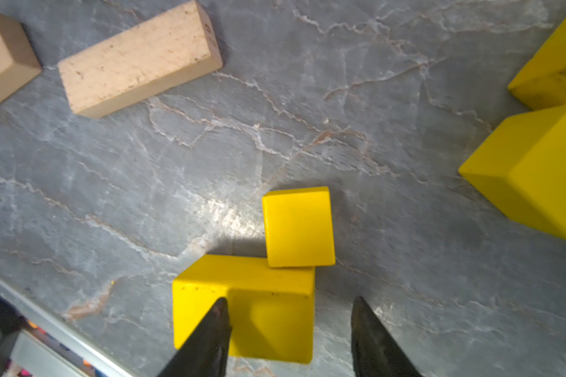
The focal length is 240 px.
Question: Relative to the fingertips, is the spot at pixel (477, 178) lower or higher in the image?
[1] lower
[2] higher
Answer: 2

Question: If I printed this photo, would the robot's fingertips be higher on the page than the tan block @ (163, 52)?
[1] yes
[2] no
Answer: 2

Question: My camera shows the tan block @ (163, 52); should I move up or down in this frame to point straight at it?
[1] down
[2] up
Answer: 2

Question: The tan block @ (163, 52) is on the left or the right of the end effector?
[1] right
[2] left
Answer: 2

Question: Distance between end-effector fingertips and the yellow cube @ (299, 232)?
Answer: 1 inch

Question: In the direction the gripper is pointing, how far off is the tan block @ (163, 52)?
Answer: 2 inches

